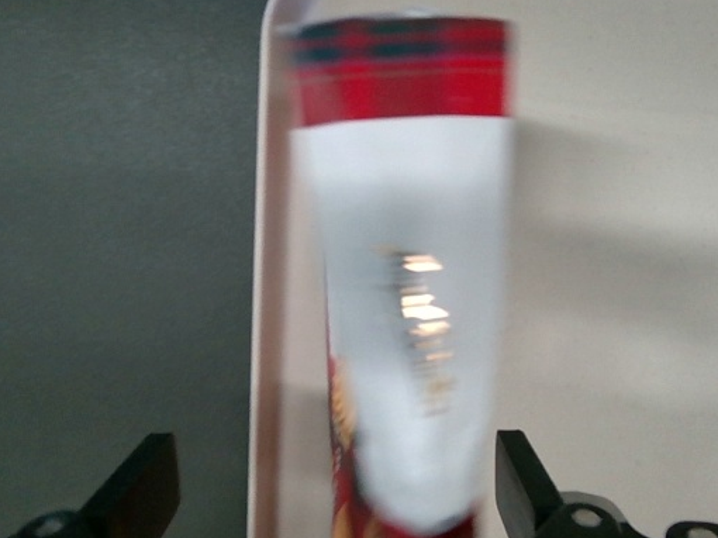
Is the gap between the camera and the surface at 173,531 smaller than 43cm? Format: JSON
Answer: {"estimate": true}
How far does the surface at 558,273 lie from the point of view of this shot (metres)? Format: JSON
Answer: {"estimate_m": 0.200}
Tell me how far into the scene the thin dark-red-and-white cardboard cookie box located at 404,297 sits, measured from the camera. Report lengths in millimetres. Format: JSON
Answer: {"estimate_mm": 98}
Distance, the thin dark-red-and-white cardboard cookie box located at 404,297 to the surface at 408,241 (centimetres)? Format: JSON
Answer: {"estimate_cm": 1.0}
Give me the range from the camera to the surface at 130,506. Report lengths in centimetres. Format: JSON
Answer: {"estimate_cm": 12.1}
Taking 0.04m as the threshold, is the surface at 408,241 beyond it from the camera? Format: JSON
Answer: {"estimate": true}
